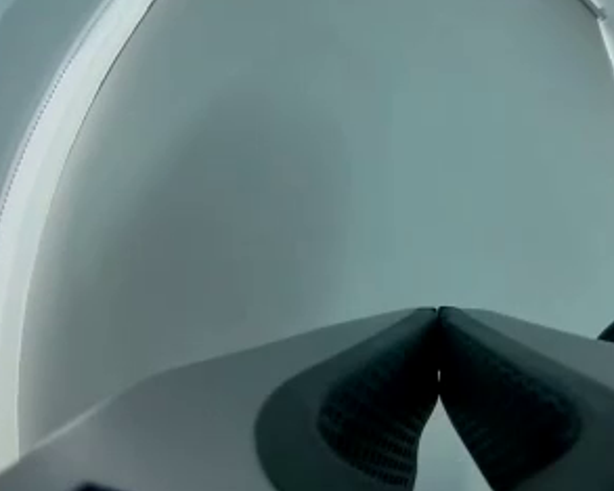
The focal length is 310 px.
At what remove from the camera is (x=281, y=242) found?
0.423 metres

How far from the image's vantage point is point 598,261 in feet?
2.080

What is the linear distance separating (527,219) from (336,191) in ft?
1.407

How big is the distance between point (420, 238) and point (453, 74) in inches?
14.45

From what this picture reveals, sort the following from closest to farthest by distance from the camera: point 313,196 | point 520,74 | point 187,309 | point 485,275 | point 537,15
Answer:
1. point 187,309
2. point 313,196
3. point 485,275
4. point 520,74
5. point 537,15

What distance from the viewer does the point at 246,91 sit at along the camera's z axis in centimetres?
42.5

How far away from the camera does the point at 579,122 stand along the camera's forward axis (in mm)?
685

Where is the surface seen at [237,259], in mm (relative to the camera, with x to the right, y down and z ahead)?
(-82, 17, 408)

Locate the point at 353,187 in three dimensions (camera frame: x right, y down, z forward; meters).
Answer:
(0.064, -0.082, 0.457)

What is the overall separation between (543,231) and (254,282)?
596mm

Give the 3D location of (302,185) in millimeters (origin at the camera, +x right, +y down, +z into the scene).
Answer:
(-7, -79, 437)

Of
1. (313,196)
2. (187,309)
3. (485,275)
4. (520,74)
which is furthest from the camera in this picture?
(520,74)

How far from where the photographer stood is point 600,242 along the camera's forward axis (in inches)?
25.49

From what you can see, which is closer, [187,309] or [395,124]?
[187,309]

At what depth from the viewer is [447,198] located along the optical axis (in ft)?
1.647

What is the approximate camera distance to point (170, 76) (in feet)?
1.305

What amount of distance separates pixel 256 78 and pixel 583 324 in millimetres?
881

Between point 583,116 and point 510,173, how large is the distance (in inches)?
21.70

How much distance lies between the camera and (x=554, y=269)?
57.1 centimetres

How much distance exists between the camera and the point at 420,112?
0.504 m

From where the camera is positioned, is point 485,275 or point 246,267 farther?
point 485,275

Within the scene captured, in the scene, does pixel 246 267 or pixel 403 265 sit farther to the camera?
pixel 403 265

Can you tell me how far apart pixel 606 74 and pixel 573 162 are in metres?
0.813
